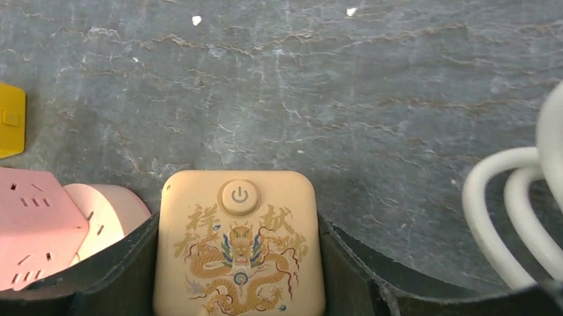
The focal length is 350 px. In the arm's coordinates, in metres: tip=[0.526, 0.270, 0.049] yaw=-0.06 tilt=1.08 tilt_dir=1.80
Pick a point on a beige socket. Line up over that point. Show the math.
Beige socket: pixel (240, 282)
Spot straight below the gripper: (240, 217)
Error right in the picture ≈ 0.022 m
Error up in the picture ≈ -0.019 m
Picture right, in the arm's axes = (cos(yaw), sin(yaw)) = (cos(-0.06), sin(-0.06)) = (0.998, -0.060)
Picture up, in the arm's axes = (-sin(yaw), cos(yaw)) = (0.060, 0.998)
Move = error right * picture right + error up * picture up = 0.022 * (0.998, -0.060) + (-0.019) * (0.060, 0.998) = (0.021, -0.020) m
Target = tip + move = (0.526, 0.270) + (0.021, -0.020) = (0.547, 0.250) m
Distance to move = sqrt(0.021^2 + (-0.020)^2) = 0.029 m
Lined up before moving (within 0.02 m)? 0.029 >= 0.02, so no
